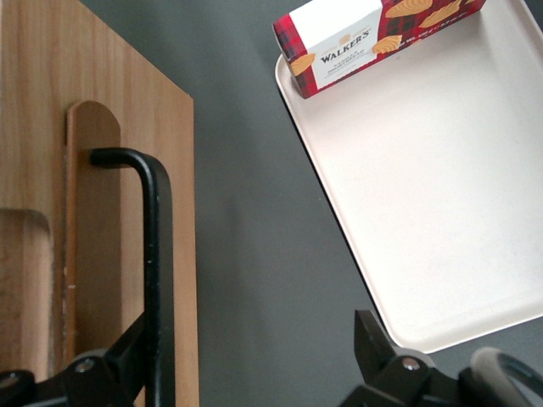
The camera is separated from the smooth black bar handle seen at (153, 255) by 0.127 metres.
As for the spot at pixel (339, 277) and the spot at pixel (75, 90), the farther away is the spot at pixel (339, 277).
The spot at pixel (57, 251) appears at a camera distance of 0.132 metres.
